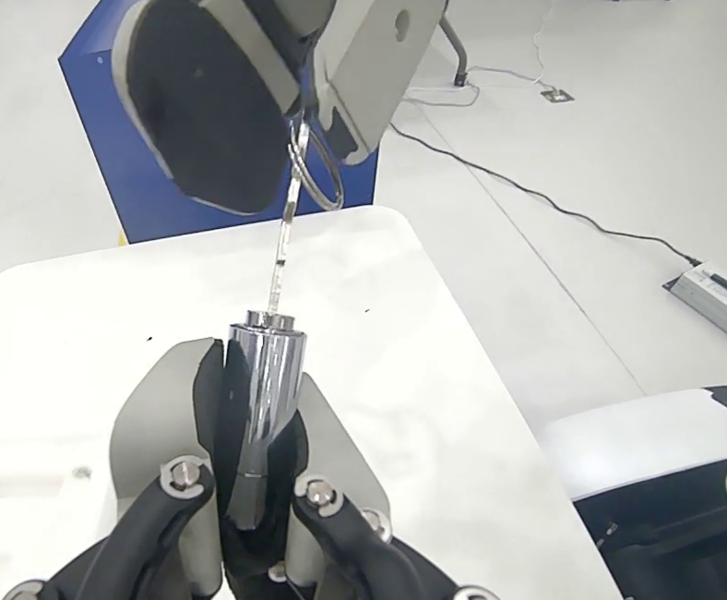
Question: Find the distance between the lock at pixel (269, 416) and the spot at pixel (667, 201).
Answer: 2.15 meters

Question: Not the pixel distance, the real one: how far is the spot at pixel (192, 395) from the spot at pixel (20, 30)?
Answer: 4.85 meters

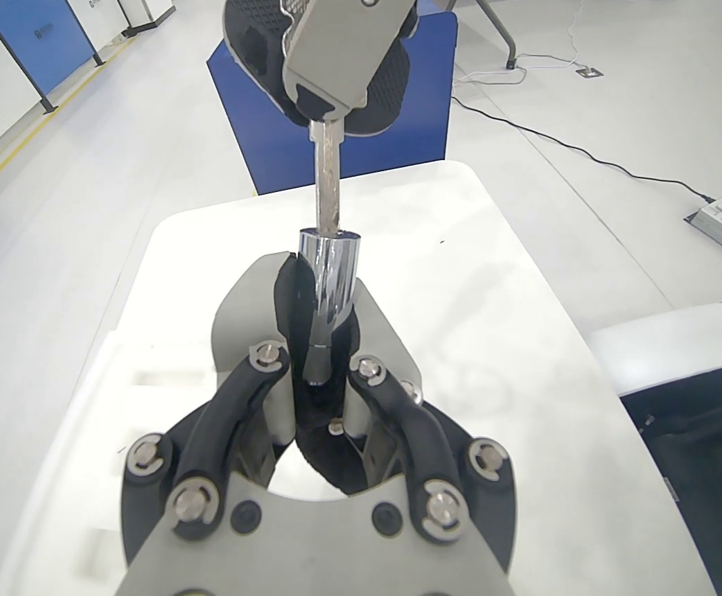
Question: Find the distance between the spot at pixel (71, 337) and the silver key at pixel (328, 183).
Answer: 1.60 meters

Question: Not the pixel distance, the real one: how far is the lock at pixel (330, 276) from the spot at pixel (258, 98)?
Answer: 0.59 meters

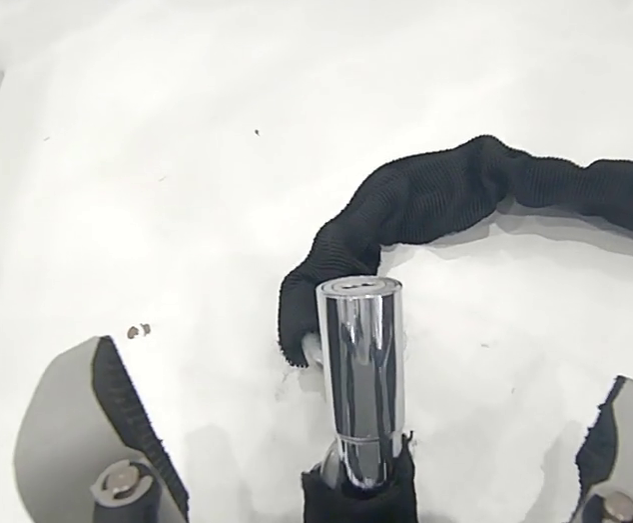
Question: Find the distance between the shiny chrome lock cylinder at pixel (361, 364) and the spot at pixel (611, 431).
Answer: 0.06 meters

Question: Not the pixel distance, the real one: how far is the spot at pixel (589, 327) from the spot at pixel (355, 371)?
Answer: 0.09 meters

